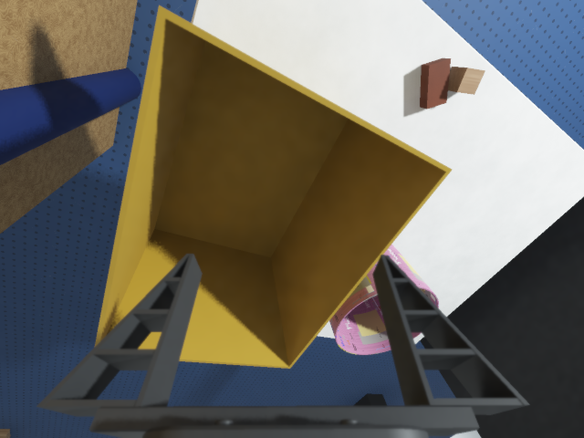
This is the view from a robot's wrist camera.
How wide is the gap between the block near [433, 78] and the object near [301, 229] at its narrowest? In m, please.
0.09 m

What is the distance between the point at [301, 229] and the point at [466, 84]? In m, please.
0.26 m

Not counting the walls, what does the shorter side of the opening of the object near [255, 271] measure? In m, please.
0.18 m

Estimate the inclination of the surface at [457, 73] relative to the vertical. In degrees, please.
0 deg

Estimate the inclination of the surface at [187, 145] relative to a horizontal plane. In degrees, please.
0 deg

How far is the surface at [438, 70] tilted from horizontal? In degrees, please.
0 deg

